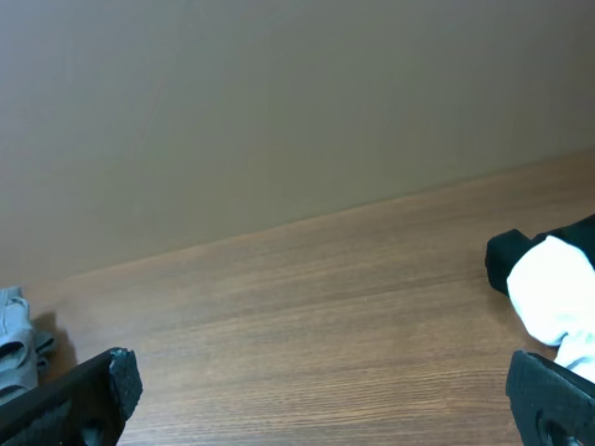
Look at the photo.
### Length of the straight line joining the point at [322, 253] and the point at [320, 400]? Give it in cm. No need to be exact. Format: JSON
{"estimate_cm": 24}

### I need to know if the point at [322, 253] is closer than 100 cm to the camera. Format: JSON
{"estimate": true}

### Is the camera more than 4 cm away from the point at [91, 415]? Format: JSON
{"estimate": true}

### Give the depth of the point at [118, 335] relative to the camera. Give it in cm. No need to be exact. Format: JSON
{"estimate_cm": 54}

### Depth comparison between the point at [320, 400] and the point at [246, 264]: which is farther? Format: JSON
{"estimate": "point at [246, 264]"}

